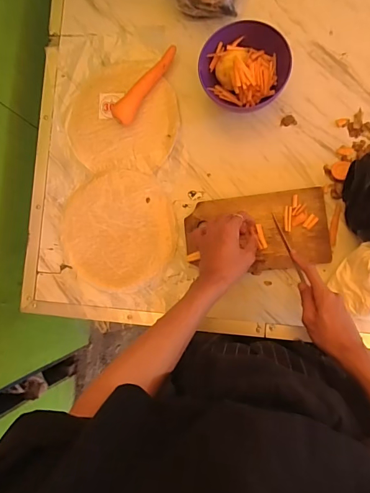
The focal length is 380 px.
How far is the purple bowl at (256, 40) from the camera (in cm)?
67.4
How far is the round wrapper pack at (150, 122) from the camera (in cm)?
73.0
